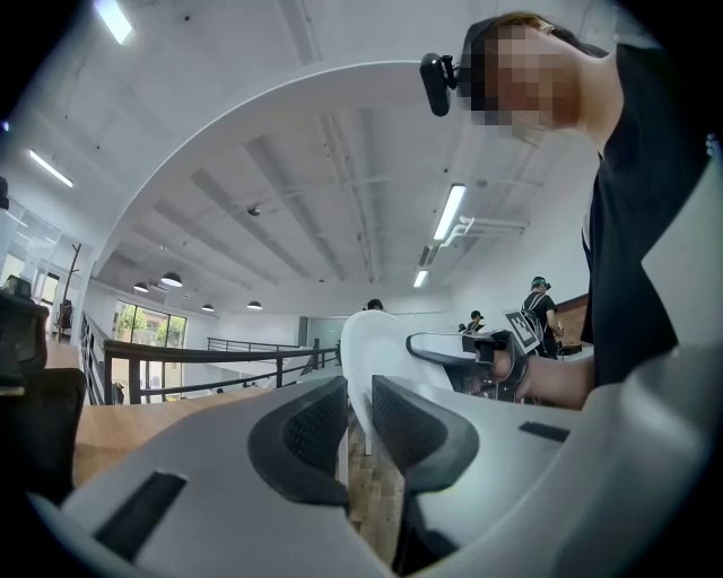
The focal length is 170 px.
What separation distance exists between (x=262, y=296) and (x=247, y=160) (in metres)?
5.42

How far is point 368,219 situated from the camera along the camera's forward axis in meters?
3.15

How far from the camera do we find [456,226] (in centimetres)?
247.2

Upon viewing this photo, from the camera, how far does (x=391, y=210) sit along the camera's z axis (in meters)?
3.11

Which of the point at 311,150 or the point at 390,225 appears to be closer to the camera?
the point at 311,150

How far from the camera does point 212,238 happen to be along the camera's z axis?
3.65m

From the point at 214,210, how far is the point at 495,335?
466.4 cm

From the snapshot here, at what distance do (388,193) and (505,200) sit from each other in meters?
2.04

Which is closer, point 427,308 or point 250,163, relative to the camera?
point 250,163

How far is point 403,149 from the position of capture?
6.362 ft

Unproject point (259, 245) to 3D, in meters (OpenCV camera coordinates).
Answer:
(-2.835, -1.290, 4.265)

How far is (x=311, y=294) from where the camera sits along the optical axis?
650.3 cm

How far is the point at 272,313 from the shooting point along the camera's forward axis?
6315mm

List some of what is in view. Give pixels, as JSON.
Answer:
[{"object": "container", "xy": [368, 343]}]

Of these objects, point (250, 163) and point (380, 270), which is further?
point (380, 270)

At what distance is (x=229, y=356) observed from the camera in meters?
1.05

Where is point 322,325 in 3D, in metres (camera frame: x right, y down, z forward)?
(-1.570, 1.353, 6.708)

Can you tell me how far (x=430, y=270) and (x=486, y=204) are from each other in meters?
2.32
